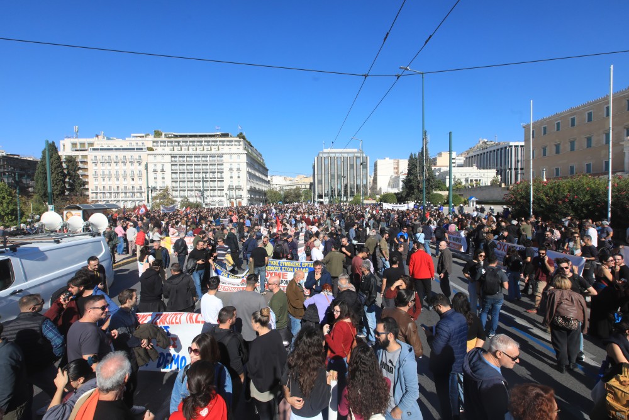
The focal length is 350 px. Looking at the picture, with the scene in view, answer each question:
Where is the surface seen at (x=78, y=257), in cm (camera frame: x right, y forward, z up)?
(-557, 820, -112)

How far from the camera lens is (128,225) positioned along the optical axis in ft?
61.1

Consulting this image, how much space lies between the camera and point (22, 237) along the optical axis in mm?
8500

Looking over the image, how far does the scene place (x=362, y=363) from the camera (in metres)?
2.83

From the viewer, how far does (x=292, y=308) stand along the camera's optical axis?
18.6ft

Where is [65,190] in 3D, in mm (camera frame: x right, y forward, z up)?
(-51615, 71938, 4046)

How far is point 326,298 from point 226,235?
8.74m

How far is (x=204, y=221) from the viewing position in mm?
22500

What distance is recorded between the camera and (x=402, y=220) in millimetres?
22875

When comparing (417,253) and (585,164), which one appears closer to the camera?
(417,253)

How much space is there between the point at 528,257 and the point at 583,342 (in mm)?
2691

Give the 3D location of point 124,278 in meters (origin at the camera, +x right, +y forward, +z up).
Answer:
(-6.67, 12.19, -2.39)

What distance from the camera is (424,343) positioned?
6156 millimetres

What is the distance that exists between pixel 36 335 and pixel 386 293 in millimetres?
4719

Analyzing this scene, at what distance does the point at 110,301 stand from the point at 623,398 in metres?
5.84

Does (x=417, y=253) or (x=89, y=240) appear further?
(x=89, y=240)

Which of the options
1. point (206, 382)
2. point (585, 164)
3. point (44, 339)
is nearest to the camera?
point (206, 382)

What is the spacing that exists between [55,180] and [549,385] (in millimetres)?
78900

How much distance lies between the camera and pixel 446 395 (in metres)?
3.64

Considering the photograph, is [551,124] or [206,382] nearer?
[206,382]

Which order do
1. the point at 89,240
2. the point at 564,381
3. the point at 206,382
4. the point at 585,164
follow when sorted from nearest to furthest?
the point at 206,382 < the point at 564,381 < the point at 89,240 < the point at 585,164

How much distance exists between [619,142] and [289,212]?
32284mm

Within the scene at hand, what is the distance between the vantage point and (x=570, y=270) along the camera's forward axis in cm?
576
